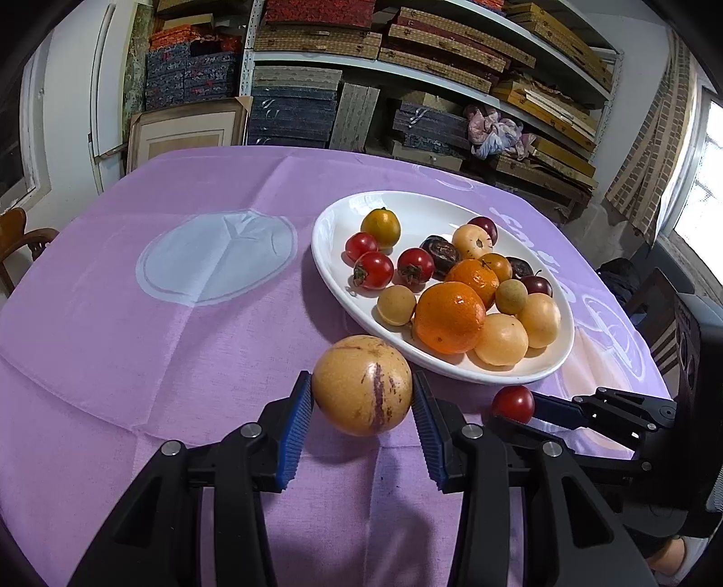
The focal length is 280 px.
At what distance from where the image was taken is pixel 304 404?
9.9 cm

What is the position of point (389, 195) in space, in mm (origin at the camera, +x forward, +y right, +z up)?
(301, 30, 129)

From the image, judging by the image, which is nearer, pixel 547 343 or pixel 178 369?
pixel 178 369

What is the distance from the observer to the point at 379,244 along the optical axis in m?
0.248

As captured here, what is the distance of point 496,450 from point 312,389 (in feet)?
0.251

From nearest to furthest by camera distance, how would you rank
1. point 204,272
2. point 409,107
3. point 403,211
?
1. point 204,272
2. point 403,211
3. point 409,107

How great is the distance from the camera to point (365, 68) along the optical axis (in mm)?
889

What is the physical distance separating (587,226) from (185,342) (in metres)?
1.921

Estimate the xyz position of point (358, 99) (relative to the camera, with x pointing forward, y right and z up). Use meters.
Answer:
(0.983, -0.021, 0.927)

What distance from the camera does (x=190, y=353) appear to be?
0.158m

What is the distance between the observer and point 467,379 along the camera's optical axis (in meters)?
0.146

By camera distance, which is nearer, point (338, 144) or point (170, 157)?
point (170, 157)

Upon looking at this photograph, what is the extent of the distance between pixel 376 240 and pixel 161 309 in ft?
0.636

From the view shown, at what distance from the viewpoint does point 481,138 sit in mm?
1015

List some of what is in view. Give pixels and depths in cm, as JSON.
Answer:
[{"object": "purple tablecloth", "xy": [181, 361], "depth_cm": 15.3}, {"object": "striped yellow fruit", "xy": [362, 385], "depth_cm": 10.3}]

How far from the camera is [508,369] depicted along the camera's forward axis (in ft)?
0.597

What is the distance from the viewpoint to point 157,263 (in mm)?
210

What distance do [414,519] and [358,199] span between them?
0.280 m
